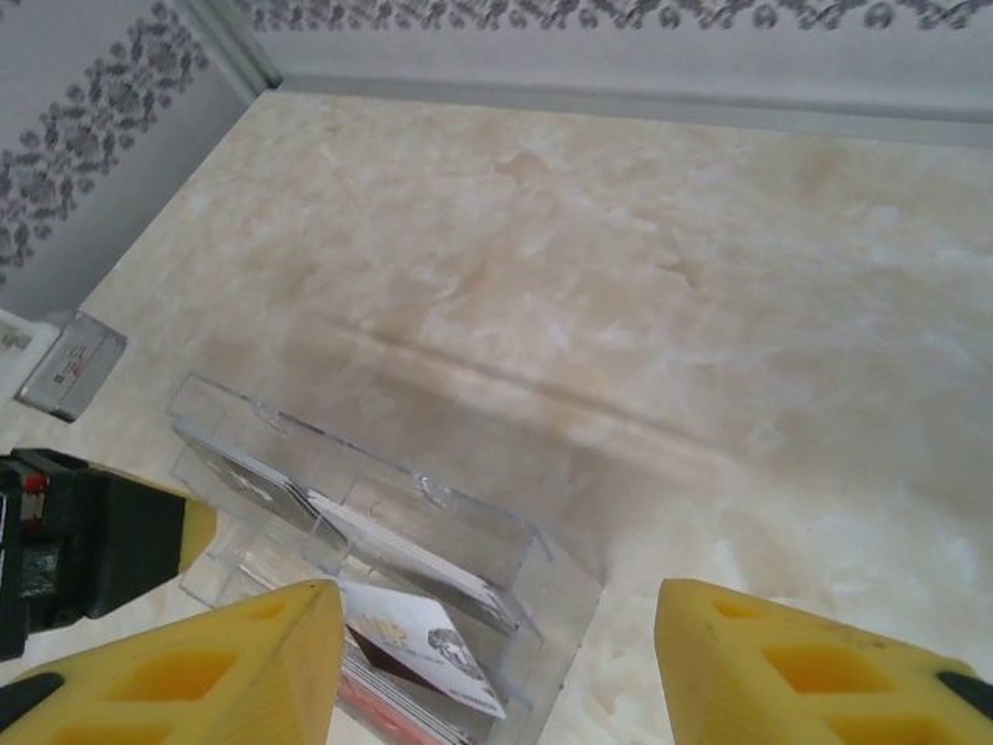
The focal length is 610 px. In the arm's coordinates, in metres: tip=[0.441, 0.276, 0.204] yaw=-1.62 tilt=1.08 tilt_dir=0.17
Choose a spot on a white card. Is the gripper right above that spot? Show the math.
White card: pixel (411, 627)
Spot straight below the gripper: (671, 713)
Gap right in the image ~ -0.079 m
Gap up in the image ~ 0.025 m
Image right, in the arm's axes = (cos(yaw), sin(yaw)) = (cos(-1.62), sin(-1.62)) = (-0.049, -0.999)
Image up, in the arm's axes = (-sin(yaw), cos(yaw)) = (0.999, -0.049)
Move = gap right * image right + gap up * image up = -0.079 * (-0.049, -0.999) + 0.025 * (0.999, -0.049) = (0.029, 0.078) m
Target = tip + move = (0.441, 0.276) + (0.029, 0.078) = (0.470, 0.354) m
Distance to move = sqrt(0.029**2 + 0.078**2) = 0.083 m
Lined up (within 0.02 m)? 0.083 >= 0.02, so no
